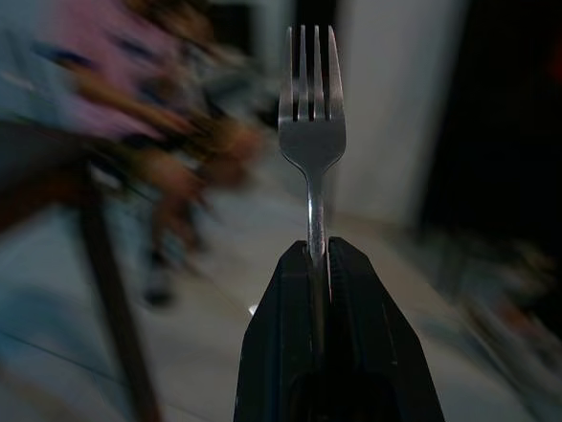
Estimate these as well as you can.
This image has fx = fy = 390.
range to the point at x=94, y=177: 56.6 cm
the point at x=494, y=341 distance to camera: 96.9 cm
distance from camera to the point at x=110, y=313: 72.4 cm
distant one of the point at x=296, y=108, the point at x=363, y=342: the point at x=296, y=108
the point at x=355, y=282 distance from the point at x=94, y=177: 56.6 cm
